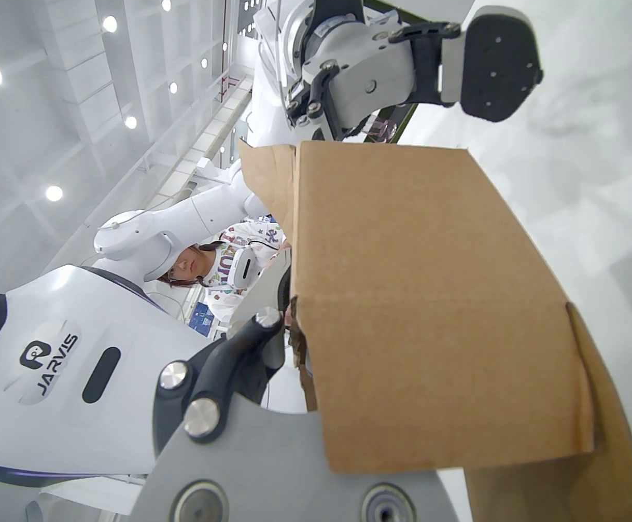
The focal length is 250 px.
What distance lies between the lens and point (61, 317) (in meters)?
0.30

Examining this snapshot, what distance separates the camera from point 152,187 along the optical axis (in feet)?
16.41

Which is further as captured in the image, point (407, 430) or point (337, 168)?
point (337, 168)

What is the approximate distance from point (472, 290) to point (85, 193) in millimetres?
5520

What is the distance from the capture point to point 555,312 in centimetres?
6.2

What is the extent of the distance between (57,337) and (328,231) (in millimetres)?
400

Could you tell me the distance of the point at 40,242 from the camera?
3.29m

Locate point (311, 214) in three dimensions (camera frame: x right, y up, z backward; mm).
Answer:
(-2, 15, -79)

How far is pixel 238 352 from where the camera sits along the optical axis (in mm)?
72

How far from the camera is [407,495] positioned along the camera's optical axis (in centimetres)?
4.9

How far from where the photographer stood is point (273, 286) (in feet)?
0.32

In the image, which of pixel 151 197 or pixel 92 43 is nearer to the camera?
pixel 92 43

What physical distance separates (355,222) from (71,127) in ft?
17.74

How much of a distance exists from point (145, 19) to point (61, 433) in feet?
19.14

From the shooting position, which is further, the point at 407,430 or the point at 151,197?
the point at 151,197

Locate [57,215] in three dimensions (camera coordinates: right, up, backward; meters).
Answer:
(-4.042, 0.700, -3.431)

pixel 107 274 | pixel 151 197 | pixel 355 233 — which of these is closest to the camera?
pixel 355 233

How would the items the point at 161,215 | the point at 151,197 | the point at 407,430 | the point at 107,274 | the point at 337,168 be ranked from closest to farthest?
the point at 407,430 < the point at 337,168 < the point at 107,274 < the point at 161,215 < the point at 151,197

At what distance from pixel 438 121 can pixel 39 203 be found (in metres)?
5.14

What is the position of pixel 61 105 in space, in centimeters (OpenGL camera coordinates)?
(-378.2, 228.6, -307.1)

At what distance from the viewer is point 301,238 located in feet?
0.24

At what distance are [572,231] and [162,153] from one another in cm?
643.4

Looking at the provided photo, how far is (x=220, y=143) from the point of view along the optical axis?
5729 millimetres
